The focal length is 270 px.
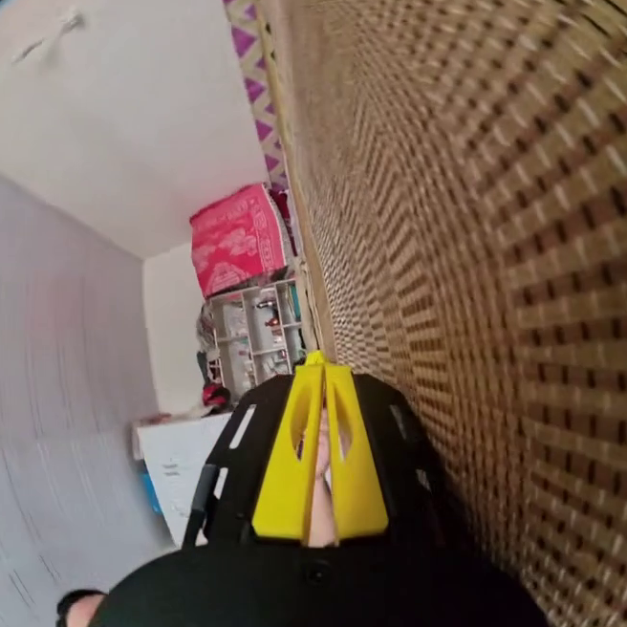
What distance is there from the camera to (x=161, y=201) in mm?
2769

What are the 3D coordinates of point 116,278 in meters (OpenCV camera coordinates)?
(-2.637, -0.582, 3.150)

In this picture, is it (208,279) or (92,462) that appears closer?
(92,462)

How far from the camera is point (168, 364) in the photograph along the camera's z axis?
354.0 centimetres

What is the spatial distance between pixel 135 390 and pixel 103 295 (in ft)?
4.240

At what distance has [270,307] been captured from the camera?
3.371 meters

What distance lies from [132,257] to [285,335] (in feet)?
8.635

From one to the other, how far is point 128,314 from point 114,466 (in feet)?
6.548

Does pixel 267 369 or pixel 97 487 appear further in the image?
pixel 267 369

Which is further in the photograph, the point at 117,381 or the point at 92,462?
the point at 117,381

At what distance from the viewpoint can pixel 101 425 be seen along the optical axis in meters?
2.329

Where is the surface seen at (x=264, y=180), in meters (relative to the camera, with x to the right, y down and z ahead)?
(-0.549, -1.501, 2.889)

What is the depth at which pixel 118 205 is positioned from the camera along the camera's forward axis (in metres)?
2.571

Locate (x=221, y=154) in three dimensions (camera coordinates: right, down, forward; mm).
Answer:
(-883, -1564, 2372)

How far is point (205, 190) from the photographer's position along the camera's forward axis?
2.840 metres

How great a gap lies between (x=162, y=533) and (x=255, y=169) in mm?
4593

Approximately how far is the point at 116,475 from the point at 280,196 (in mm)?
3708

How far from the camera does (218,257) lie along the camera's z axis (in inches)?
122.65

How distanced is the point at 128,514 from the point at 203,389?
6.072ft

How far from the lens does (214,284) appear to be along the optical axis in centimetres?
314.5

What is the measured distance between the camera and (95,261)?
2.755 m
